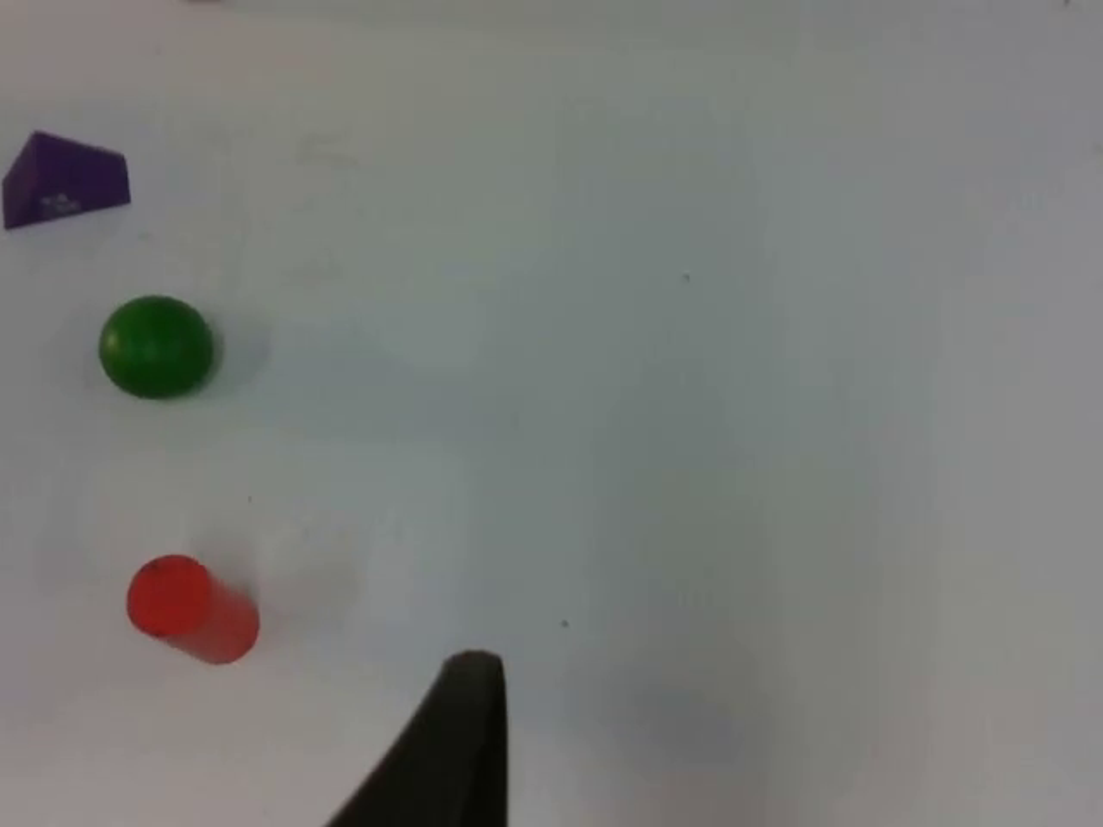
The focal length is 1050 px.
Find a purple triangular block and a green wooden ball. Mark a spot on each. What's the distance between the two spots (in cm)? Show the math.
Purple triangular block: pixel (68, 181), depth: about 47.3 cm
Green wooden ball: pixel (157, 345), depth: about 42.7 cm
Difference across the image: about 9.6 cm
Depth difference = 47.3 - 42.7 = 4.6 cm
Distance = sqrt(difference across the image^2 + depth difference^2) = sqrt(9.6^2 + 4.6^2) = 10.6 cm
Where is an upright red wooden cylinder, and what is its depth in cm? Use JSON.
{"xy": [192, 607], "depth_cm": 35.8}
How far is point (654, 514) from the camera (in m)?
0.432
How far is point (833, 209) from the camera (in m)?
0.490
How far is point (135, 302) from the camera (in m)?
0.433
